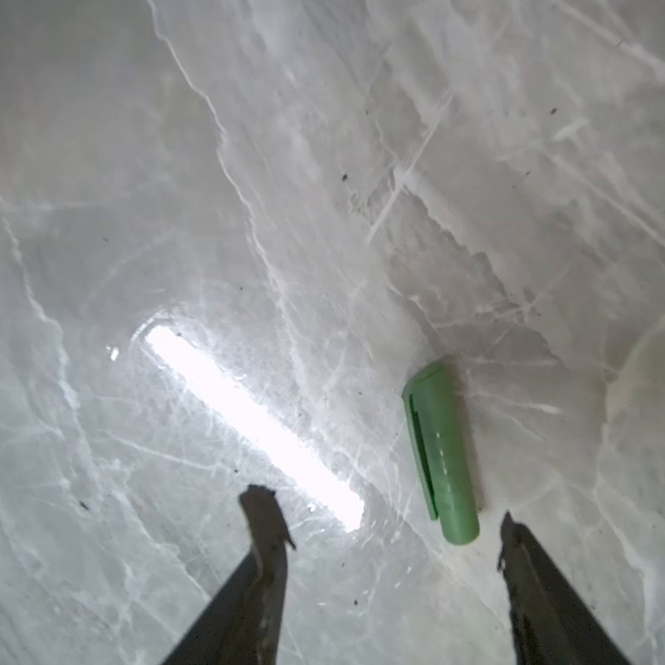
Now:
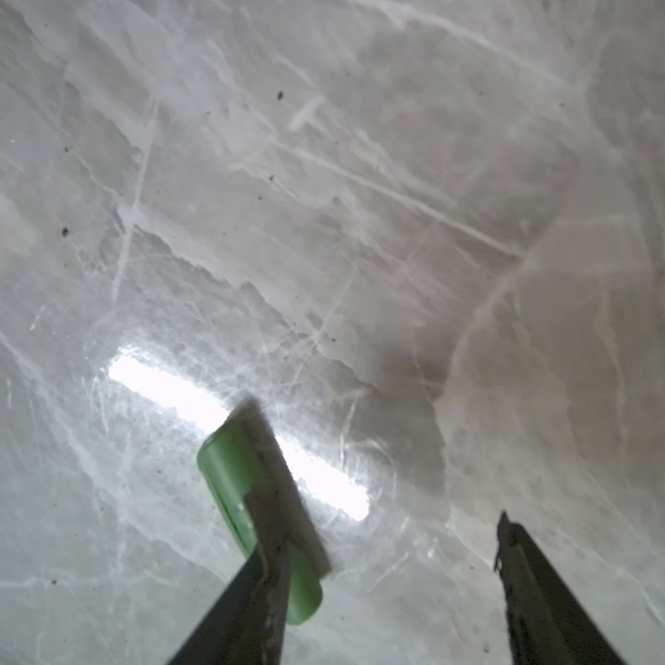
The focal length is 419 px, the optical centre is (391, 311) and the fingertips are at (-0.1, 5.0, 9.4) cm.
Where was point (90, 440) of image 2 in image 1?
[309, 354]
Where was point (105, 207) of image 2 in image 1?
[384, 165]
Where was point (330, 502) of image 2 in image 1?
[497, 450]
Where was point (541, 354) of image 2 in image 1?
out of view
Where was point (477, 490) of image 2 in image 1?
[623, 466]
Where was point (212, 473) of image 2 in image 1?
[418, 405]
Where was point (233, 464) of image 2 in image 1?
[439, 402]
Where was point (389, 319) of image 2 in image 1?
[590, 307]
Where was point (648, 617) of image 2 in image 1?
out of view
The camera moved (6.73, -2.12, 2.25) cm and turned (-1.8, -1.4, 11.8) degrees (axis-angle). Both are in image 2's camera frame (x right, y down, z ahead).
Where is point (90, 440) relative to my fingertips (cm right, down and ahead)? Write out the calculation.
Match in image 1: (309, 354)
Lens distortion: small
Corrected for the turn = (309, 354) rotated by (1.8, 1.4, -11.8) degrees = (329, 355)
Parallax in x = 329 − 90 = 239 px
Pixels from centre = 329 − 391 = -62 px
Depth = (focal length × move right − pixels from centre × move ahead) / parallax = (419 × 6.73 − (-62) × 2.25) / 239 = (2819.87 − (-139.5)) / 239 = 2959.37 / 239 = 12.4 cm
Right of the camera ≈ -8.9 cm
Down from the camera ≈ 3.6 cm
Offset = (right, down, depth) − fingertips = (-8.9, 3.6, 12.4) − (-0.1, 5.0, 9.4) = (-8.8, -1.4, 3.0) cm
If I closed now, would that point be between the fingertips? no
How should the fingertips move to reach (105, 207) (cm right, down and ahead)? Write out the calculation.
Match in image 1: (384, 165)
Lens distortion: small
Corrected for the turn = (384, 165) rotated by (1.8, 1.4, -11.8) degrees = (363, 154)
Parallax in x = 363 − 105 = 258 px
Pixels from centre = 363 − 391 = -28 px
Depth = (focal length × move right − pixels from centre × move ahead) / parallax = (419 × 6.73 − (-28) × 2.25) / 258 = (2819.87 − (-63)) / 258 = 2882.87 / 258 = 11.2 cm
Right of the camera ≈ -7.7 cm
Down from the camera ≈ -2.6 cm
Offset = (right, down, depth) − fingertips = (-7.7, -2.6, 11.2) − (-0.1, 5.0, 9.4) = (-7.6, -7.6, 1.8) cm
If I closed now, would that point be between the fingertips? no
